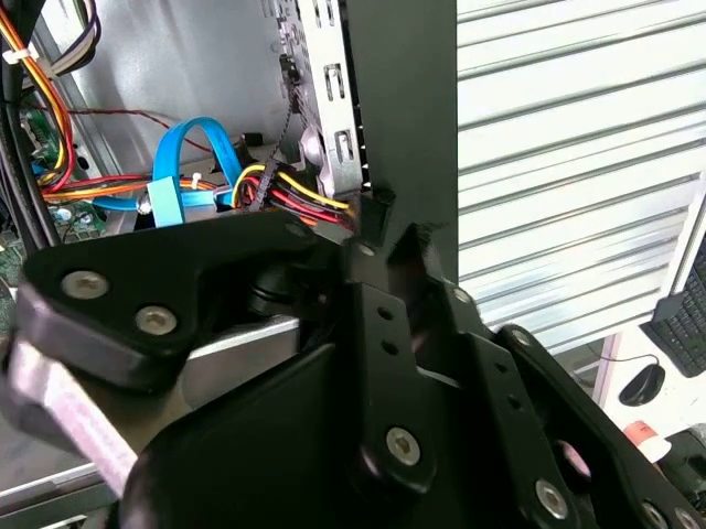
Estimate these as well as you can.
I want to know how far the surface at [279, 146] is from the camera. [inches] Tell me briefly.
The surface at [279, 146] sits about 12.2 inches away.

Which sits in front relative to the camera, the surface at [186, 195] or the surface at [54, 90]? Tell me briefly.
Looks like the surface at [54, 90].

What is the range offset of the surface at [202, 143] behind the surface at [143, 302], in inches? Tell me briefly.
The surface at [202, 143] is farther by 8.9 inches.

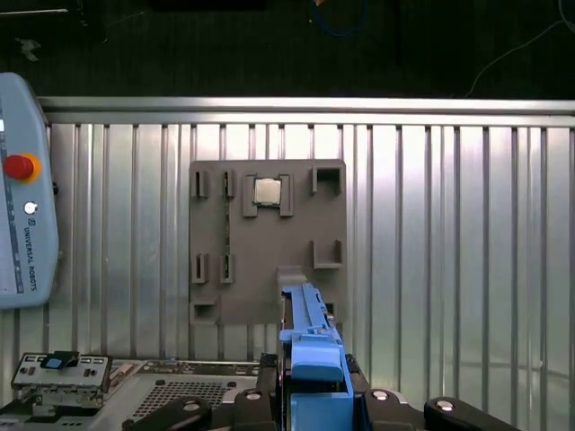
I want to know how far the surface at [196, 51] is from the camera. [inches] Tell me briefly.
The surface at [196, 51] sits about 50.8 inches away.

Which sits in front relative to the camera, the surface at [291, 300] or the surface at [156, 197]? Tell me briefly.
Looks like the surface at [291, 300].

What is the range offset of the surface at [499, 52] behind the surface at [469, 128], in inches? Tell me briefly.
The surface at [499, 52] is farther by 32.6 inches.

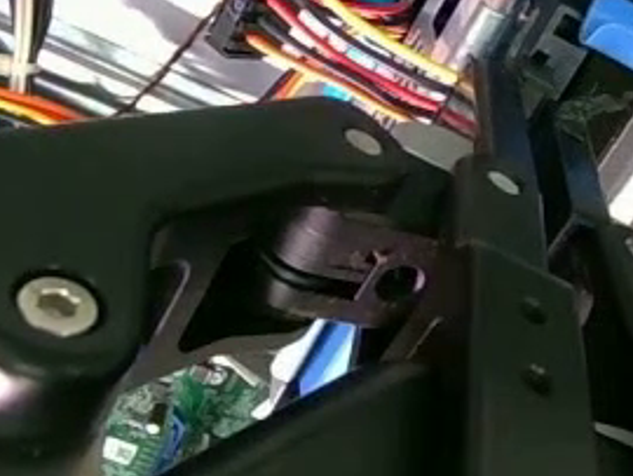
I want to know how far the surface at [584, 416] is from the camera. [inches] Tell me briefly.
The surface at [584, 416] sits about 3.2 inches away.

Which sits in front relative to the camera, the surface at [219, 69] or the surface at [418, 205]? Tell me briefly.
Looks like the surface at [418, 205].

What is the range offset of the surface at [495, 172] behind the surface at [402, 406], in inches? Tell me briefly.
The surface at [495, 172] is farther by 1.6 inches.

